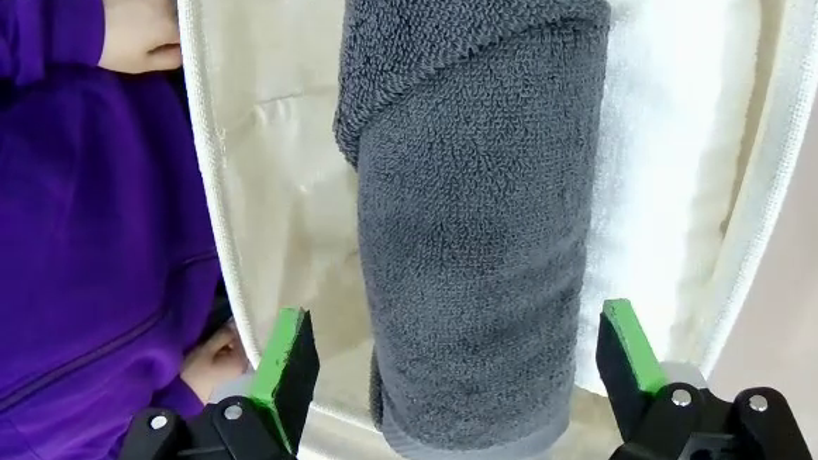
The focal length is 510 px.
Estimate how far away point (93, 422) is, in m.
0.337
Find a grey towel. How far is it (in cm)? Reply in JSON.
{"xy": [473, 51], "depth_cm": 12.6}
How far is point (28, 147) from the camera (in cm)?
28.5
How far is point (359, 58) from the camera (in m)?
0.135
